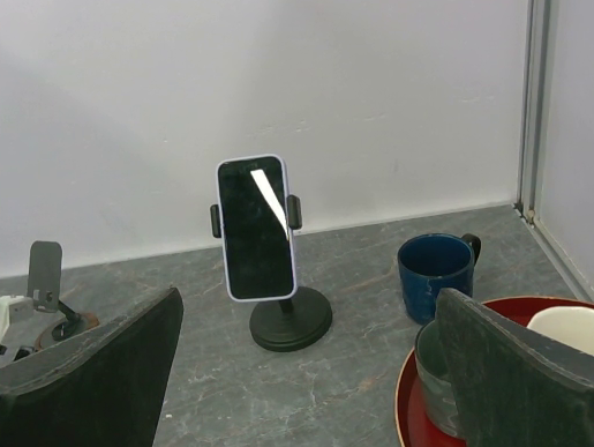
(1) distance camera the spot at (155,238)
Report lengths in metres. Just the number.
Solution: 0.856
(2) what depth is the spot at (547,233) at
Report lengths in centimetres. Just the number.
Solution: 69.5
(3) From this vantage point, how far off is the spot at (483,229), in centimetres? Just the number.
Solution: 69.4
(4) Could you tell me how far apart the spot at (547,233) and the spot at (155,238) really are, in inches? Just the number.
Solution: 26.8
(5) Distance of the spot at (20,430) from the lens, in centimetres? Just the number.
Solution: 6.8
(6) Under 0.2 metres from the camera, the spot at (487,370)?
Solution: Yes.
